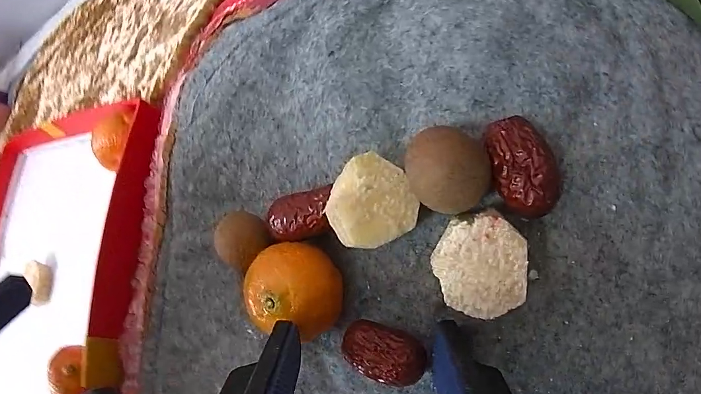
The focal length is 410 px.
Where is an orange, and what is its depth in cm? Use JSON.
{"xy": [293, 281], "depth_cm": 12.2}
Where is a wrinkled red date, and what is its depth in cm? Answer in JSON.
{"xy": [524, 165], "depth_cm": 10.4}
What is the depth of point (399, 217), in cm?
11.2
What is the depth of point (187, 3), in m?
0.201
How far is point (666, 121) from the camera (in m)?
0.091
